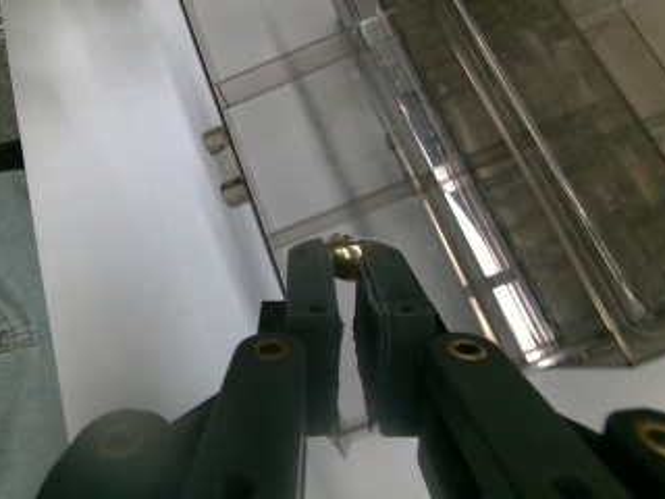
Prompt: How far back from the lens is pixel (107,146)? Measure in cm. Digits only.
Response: 27.2

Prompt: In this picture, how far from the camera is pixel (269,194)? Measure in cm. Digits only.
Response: 26.0

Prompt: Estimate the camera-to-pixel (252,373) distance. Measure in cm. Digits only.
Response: 6.4

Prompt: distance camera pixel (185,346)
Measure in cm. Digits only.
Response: 23.8

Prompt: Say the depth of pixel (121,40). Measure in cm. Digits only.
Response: 29.3

